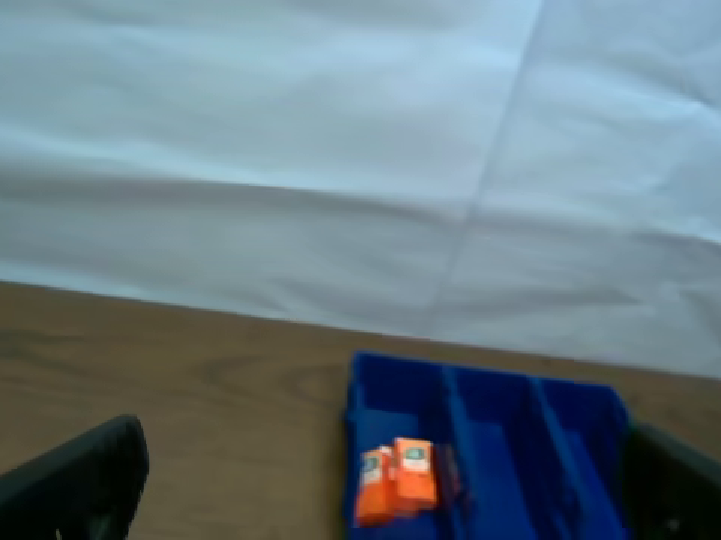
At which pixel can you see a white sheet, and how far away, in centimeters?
(350, 150), 53.1 centimeters

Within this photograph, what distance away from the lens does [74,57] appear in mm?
475

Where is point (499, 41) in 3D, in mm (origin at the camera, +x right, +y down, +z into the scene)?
(140, -230, 485)

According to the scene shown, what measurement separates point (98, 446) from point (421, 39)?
485mm

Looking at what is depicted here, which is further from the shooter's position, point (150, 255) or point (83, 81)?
point (150, 255)

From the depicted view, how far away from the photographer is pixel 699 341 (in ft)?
2.316

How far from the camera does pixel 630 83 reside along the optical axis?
51.0cm

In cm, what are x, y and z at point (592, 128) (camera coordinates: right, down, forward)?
(25.8, -15.7, 53.2)

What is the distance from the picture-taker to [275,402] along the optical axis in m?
0.534

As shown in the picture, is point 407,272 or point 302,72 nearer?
point 302,72

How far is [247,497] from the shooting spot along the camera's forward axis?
43.8cm

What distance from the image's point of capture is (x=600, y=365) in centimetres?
72.0

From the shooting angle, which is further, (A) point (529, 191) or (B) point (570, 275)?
(B) point (570, 275)

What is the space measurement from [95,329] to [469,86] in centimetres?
49.4

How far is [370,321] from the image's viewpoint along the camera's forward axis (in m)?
0.659

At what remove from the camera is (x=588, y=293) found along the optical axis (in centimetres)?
64.9

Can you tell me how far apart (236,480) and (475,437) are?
0.857 feet

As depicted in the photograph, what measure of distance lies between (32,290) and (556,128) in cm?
64.0
